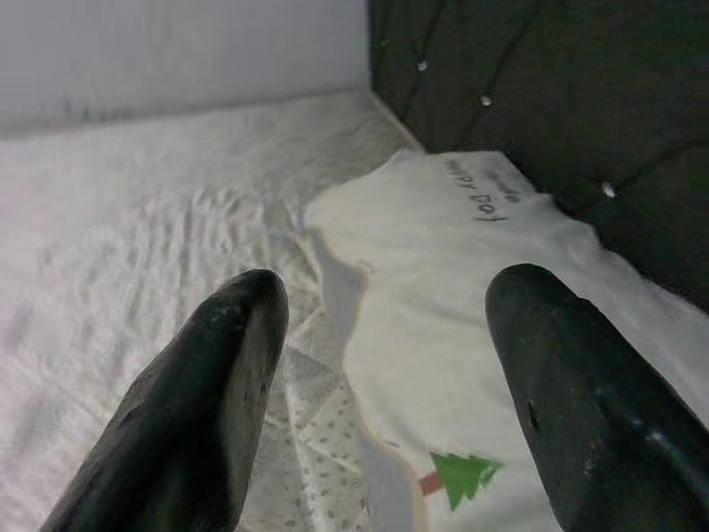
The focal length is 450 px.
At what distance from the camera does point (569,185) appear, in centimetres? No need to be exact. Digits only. 54
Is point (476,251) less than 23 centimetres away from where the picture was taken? no
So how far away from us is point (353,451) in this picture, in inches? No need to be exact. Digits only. 18
